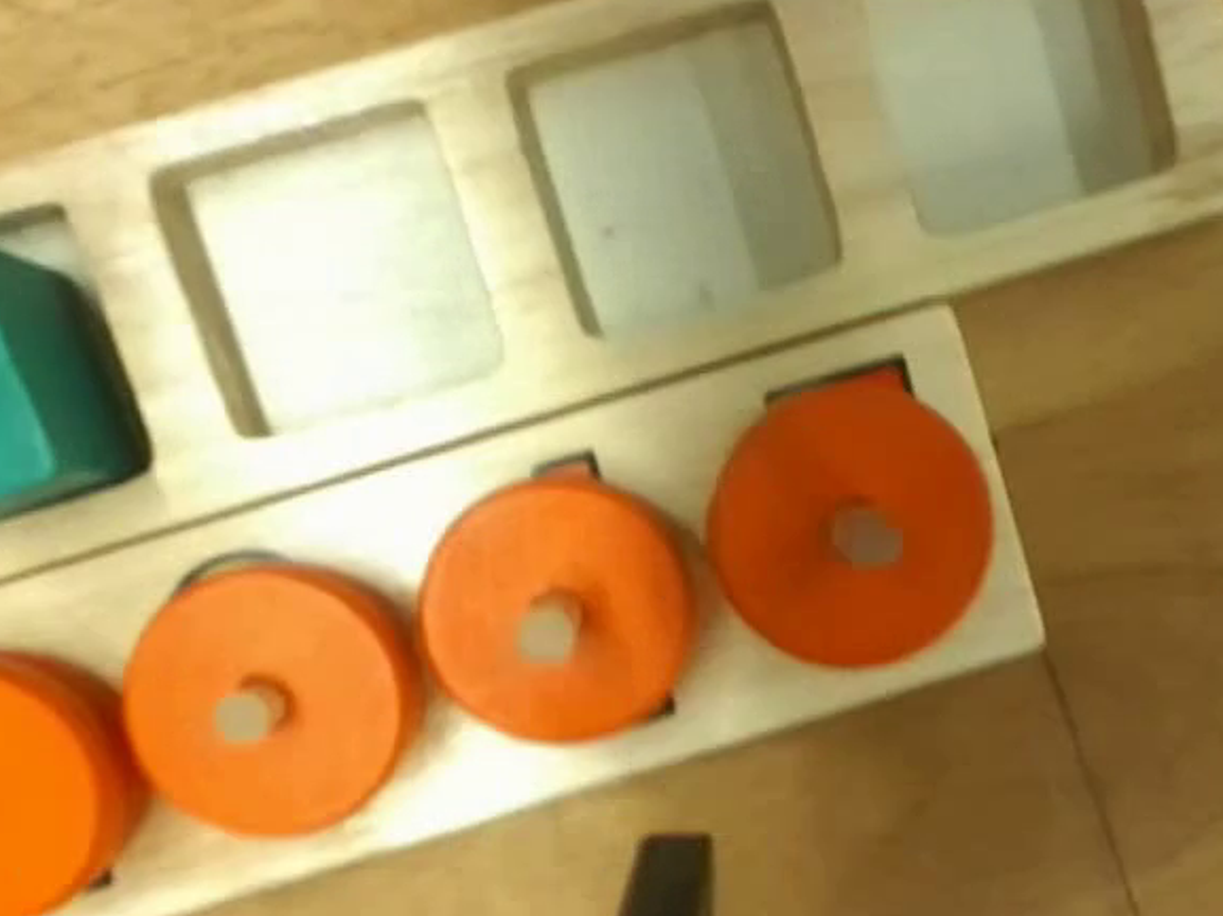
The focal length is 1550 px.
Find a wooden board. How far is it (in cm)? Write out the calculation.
Location: (878, 111)
Endpoints: (429, 41), (538, 414)
Size in pixels = √((538 - 429)² + (414 - 41)²) = 389 px
Actual size ≈ 5.2 cm
Distance = focal length × actual size / size in pixels = 1550 × 5.2 / 389 = 20.7 cm
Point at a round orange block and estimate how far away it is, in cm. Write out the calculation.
Location: (274, 673)
Endpoints: (123, 699), (422, 699)
Size in pixels = 422 - 123 = 299 px
Actual size ≈ 3.8 cm
Distance = focal length × actual size / size in pixels = 1550 × 3.8 / 299 = 19.7 cm
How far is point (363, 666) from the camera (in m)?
0.20
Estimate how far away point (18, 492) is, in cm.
19.5
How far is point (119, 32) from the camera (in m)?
0.22
